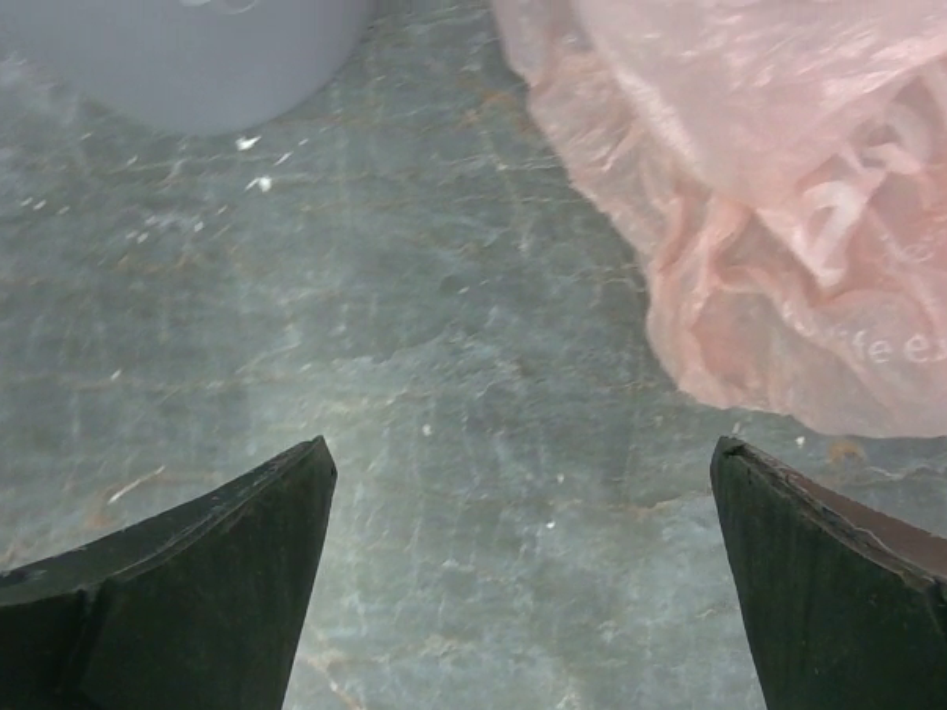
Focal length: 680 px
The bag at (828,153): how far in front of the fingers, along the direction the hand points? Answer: Roughly 12.0 cm.
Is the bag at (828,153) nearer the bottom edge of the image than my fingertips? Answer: No.
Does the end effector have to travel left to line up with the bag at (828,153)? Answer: no
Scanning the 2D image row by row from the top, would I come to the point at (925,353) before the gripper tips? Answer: Yes.
